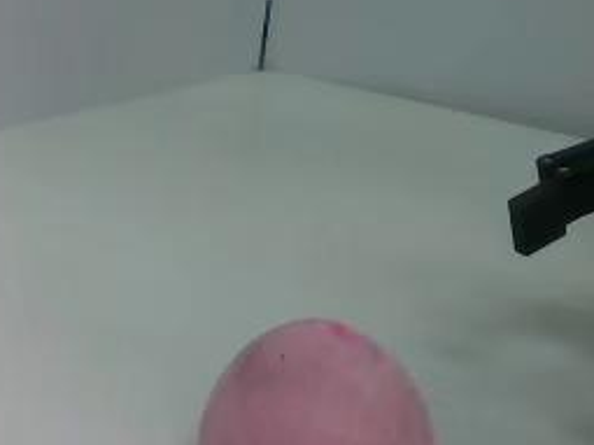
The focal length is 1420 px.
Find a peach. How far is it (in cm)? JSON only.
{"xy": [320, 432], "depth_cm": 34.6}
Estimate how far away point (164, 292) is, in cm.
51.4
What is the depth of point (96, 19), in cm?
73.7
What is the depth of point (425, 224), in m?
0.634
